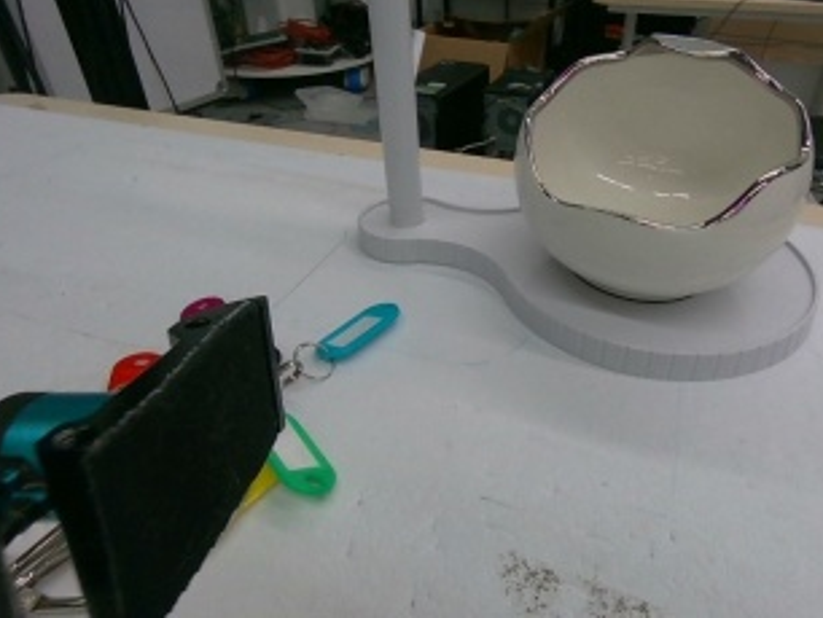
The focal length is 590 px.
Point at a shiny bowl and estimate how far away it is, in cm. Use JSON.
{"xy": [665, 151], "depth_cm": 31.1}
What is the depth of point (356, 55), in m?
2.823
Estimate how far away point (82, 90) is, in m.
1.656
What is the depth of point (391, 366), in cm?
26.2
